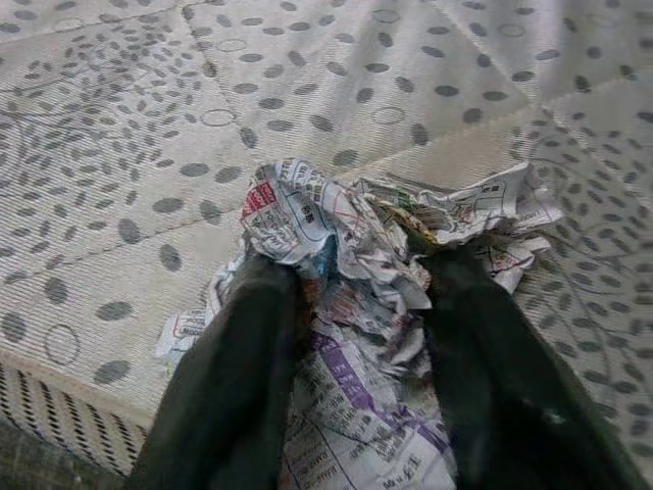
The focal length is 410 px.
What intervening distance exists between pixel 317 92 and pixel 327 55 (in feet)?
0.063

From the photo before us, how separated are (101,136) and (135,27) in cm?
5.5

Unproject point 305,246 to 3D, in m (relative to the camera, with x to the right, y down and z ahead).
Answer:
(-0.005, 0.001, 0.094)

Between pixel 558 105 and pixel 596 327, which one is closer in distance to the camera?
pixel 596 327

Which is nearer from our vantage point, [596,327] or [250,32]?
[596,327]

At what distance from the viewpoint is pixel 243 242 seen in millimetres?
104

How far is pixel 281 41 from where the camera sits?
0.483ft

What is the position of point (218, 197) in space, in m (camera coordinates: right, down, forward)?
(-0.029, -0.012, 0.111)

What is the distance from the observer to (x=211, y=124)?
12.7 centimetres

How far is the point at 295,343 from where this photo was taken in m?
0.091

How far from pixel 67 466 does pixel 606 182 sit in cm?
15.0

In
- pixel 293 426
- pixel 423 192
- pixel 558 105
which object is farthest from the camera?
pixel 558 105

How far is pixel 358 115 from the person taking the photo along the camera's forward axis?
0.421 feet

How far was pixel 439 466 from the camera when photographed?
2.99 inches

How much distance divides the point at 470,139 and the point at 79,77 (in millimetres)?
129

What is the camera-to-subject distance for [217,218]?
4.21 inches

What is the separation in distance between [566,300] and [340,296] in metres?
0.054

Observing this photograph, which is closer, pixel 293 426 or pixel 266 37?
pixel 293 426

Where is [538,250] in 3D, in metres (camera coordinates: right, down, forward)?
(0.054, 0.002, 0.105)

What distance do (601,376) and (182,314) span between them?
94 mm

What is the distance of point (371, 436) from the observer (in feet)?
0.266

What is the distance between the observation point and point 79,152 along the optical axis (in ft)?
0.398

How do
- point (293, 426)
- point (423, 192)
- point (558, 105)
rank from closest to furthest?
point (293, 426) → point (423, 192) → point (558, 105)
